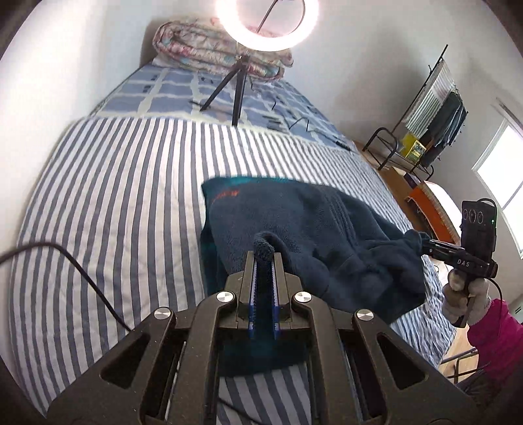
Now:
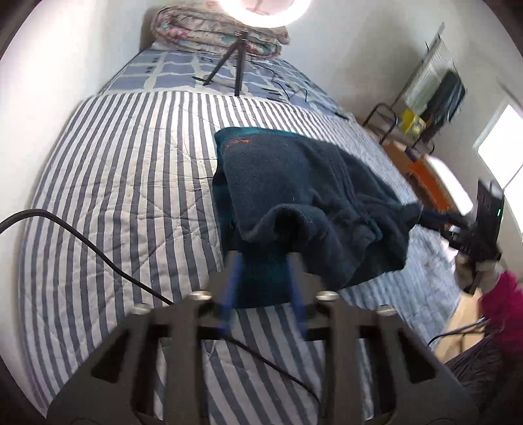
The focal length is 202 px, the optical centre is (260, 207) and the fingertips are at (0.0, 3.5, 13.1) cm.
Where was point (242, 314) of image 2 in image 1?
[230, 382]
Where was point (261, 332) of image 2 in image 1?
[248, 395]
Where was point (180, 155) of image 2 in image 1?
[167, 200]
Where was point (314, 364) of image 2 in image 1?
[299, 418]
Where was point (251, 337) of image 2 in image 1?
[238, 400]
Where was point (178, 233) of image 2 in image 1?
[163, 294]
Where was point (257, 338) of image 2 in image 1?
[243, 400]
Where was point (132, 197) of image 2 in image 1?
[115, 250]
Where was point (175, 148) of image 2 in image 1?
[162, 191]
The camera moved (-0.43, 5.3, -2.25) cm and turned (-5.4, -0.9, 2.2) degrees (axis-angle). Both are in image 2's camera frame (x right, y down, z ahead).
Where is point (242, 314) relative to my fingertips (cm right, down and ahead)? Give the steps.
In image 1: (230, 382)
Lens distortion: too large to triangulate
Depth ≈ 19.1 cm
Right of the camera ≈ -1.9 cm
Down from the camera ≈ 11.3 cm
Offset = (right, down, depth) − fingertips = (-1.9, 11.3, 19.1) − (0.0, 3.5, 13.1) = (-1.9, 7.8, 6.0) cm
Would closing now pinch that exact spot? no
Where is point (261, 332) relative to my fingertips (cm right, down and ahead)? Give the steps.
In image 1: (248, 395)
Lens distortion: too large to triangulate
Depth ≈ 18.6 cm
Right of the camera ≈ 0.1 cm
Down from the camera ≈ 13.3 cm
Offset = (right, down, depth) − fingertips = (0.1, 13.3, 18.6) − (0.0, 3.5, 13.1) = (0.1, 9.8, 5.5) cm
Would closing now pinch that exact spot? no
